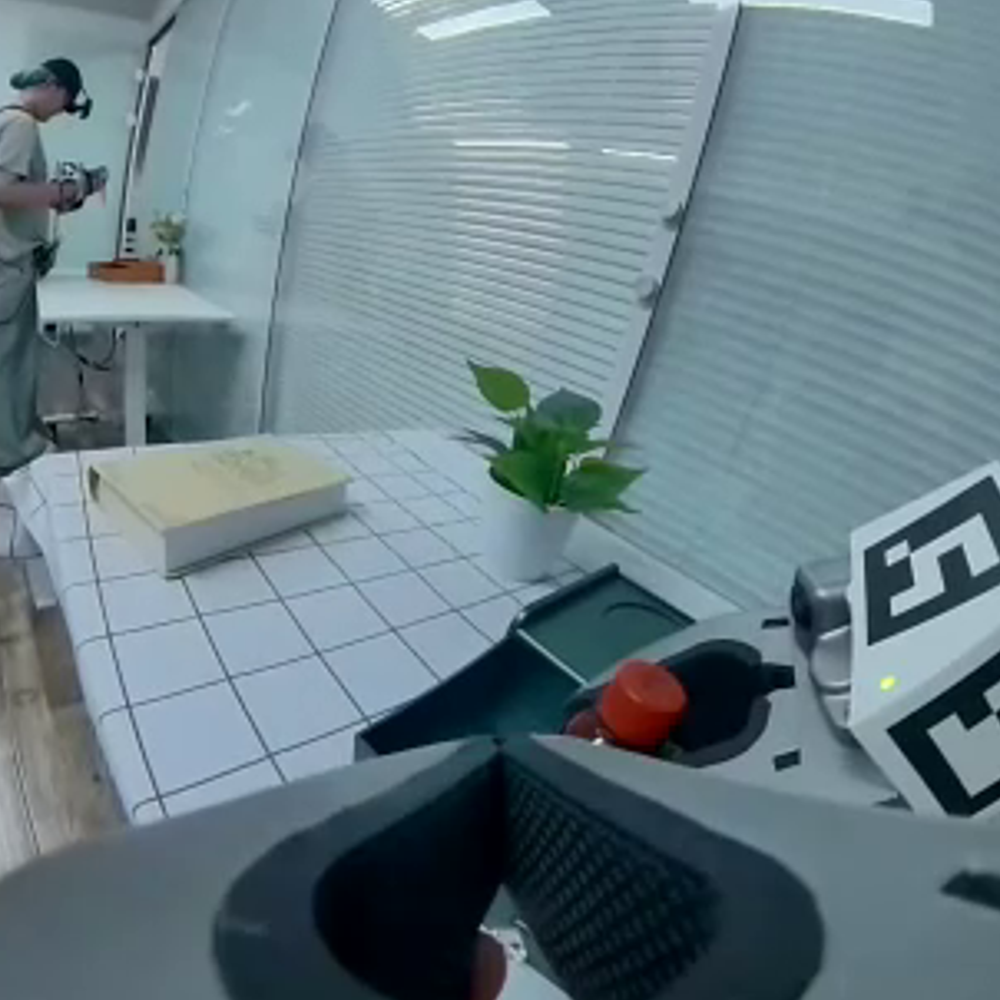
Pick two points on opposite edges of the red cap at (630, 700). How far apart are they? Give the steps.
Real span ≈ 3.1 cm
Opposite edges: (602, 686), (677, 723)
Apparent span = √((677 − 602)² + (723 − 686)²) = 84 px
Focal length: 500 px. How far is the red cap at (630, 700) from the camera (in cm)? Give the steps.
Distance from the camera = focal length × real span / apparent span = 500 × 3.1 / 84 = 18.5 cm
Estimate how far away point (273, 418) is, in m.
1.39
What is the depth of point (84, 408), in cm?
205.7
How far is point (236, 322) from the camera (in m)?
1.49
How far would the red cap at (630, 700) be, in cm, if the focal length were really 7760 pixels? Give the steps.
Distance from the camera = focal length × real span / apparent span = 7760 × 3.1 / 84 = 286.4 cm
